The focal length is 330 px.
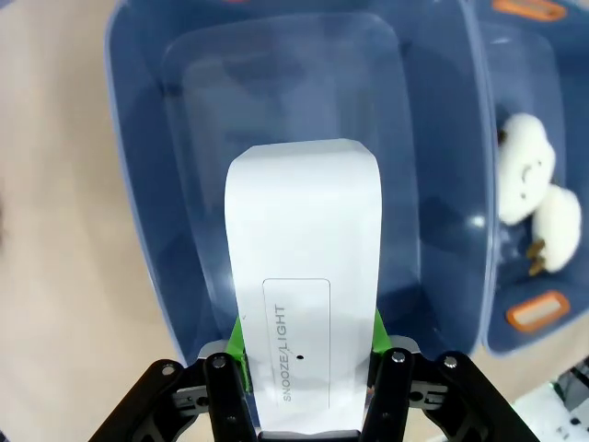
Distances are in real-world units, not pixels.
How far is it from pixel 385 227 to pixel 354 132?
8.3 cm

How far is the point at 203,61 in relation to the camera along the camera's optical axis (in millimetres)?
216

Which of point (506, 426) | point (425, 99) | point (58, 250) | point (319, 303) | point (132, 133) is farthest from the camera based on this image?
point (58, 250)

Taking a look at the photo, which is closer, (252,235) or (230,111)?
(252,235)

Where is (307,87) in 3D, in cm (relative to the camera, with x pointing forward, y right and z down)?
(23.2, 1.0, -10.2)

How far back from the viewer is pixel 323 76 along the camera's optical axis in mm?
231

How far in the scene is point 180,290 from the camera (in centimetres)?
19.9

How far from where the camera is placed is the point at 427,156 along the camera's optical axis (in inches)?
9.32

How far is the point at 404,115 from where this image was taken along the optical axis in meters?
0.25

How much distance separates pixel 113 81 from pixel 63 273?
0.20 metres

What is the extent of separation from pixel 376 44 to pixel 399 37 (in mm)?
20

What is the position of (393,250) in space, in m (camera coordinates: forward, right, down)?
(0.278, 0.086, 0.021)

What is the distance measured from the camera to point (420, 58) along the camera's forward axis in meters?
0.21

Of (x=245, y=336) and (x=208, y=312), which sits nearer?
(x=245, y=336)

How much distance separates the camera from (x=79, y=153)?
22.6 cm

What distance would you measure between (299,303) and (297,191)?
0.04 metres

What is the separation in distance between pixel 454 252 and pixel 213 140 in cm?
19.6

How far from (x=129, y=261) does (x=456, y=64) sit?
285 mm

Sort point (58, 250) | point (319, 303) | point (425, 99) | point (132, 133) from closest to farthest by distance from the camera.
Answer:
point (319, 303) → point (132, 133) → point (425, 99) → point (58, 250)

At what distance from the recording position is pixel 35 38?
191 mm

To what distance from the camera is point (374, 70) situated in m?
0.23

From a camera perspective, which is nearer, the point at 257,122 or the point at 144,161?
the point at 144,161

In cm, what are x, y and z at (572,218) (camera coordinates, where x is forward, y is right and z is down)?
(24.0, 26.8, -0.7)
